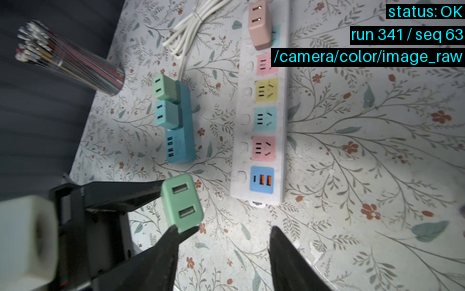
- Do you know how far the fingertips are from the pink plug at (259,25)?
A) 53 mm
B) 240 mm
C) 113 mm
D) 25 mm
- B
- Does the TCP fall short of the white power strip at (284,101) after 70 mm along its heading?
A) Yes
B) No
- A
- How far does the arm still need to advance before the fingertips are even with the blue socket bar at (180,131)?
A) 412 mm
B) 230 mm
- B
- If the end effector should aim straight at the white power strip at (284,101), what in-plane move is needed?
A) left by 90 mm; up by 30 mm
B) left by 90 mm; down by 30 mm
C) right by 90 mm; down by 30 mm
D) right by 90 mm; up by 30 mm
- D
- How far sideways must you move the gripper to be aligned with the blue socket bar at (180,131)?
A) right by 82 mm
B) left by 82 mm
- B
